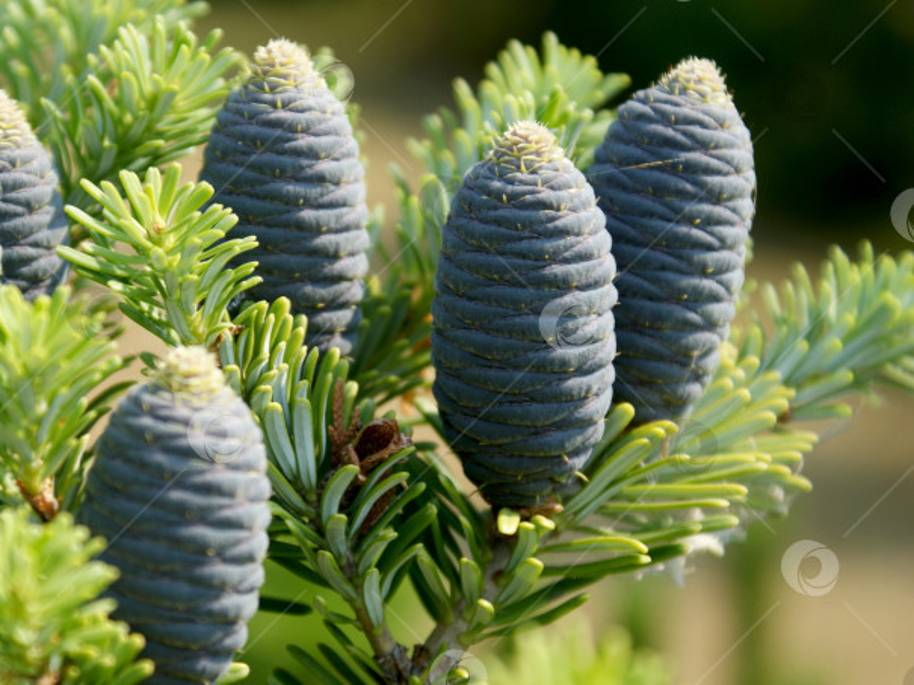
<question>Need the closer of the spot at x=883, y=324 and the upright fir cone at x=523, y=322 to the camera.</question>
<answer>upright fir cone at x=523, y=322</answer>
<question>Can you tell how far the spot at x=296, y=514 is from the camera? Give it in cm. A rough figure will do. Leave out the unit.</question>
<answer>28</answer>
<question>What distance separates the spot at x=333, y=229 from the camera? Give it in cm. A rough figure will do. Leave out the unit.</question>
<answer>30</answer>
